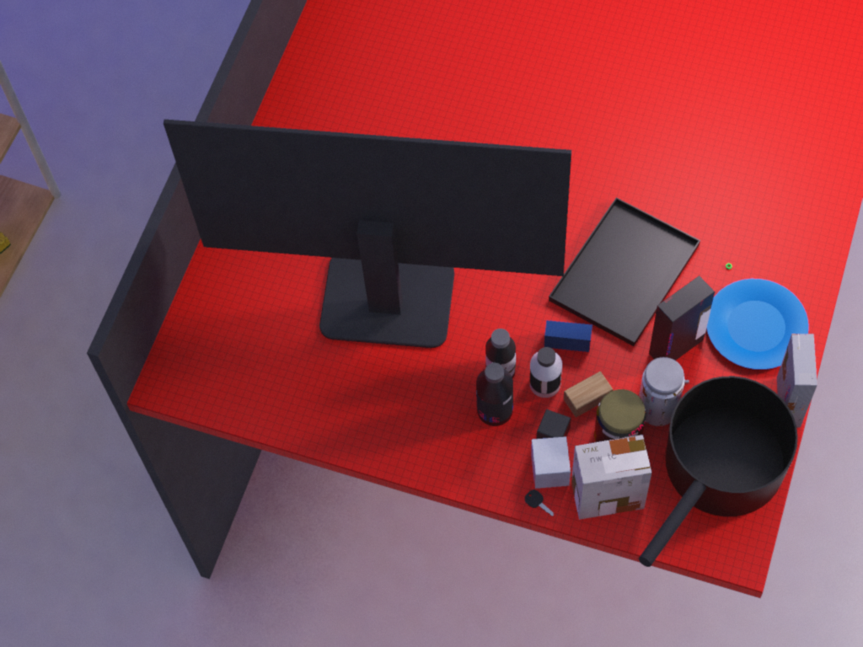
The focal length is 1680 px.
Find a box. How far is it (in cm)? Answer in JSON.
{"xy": [550, 462], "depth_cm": 268.6}
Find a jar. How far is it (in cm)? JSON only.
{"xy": [661, 390], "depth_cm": 265.5}
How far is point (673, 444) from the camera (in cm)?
275.4
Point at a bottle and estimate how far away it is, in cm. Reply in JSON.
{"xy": [545, 372], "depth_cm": 273.2}
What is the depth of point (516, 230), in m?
2.625
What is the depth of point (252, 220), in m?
2.693
